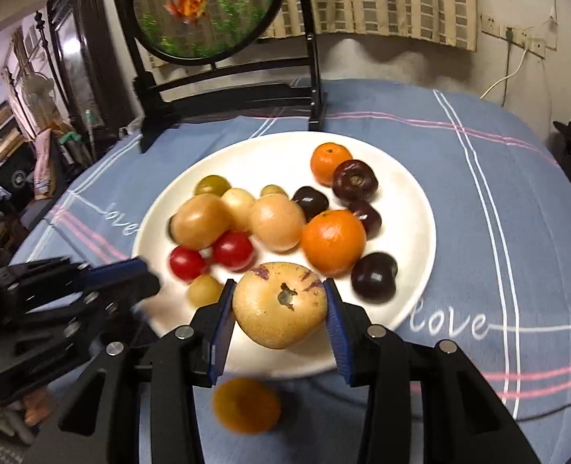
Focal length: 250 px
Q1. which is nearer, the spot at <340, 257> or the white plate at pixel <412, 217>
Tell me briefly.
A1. That's the spot at <340, 257>.

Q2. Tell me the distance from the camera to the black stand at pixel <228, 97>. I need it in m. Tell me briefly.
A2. Somewhere near 0.376 meters.

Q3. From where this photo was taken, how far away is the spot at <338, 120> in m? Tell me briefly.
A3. The camera is 0.340 meters from the spot at <338, 120>.

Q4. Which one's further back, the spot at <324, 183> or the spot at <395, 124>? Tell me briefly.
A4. The farther one is the spot at <395, 124>.

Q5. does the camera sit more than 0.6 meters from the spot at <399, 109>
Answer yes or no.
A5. No

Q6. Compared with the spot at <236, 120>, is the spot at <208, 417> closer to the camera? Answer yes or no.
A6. Yes

